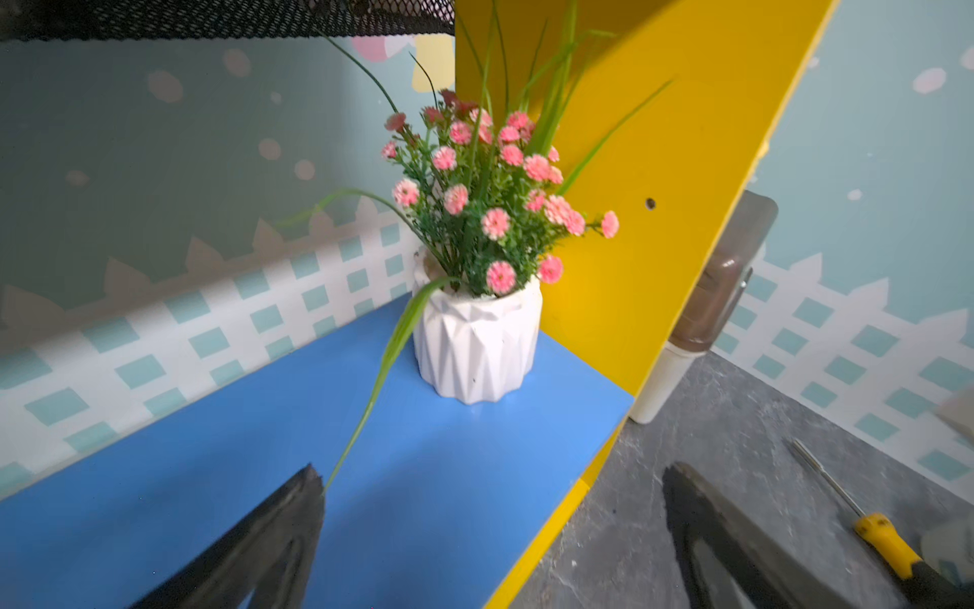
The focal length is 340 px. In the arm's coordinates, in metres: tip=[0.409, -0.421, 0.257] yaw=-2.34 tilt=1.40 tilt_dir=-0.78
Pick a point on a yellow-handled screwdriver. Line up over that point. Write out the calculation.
Yellow-handled screwdriver: at (885, 537)
Where the gripper would land: (477, 602)
Gap right in the image ≈ 0.366 m
Gap up in the image ≈ 0.076 m
Image right, in the arm's axes = (cos(yaw), sin(yaw)) = (cos(-2.34), sin(-2.34)) = (-0.696, -0.718)
Image up, in the arm's axes = (-sin(yaw), cos(yaw)) = (0.718, -0.696)
Move = gap right × image right + gap up × image up = 0.366 × (-0.696, -0.718) + 0.076 × (0.718, -0.696) = (-0.200, -0.316) m
Target = tip + move = (0.409, -0.421) + (-0.200, -0.316) = (0.209, -0.737) m
Length of the move = √((-0.200)² + (-0.316)²) = 0.374 m
Lined up already (within 0.02 m)? 0.374 ≥ 0.02, so no
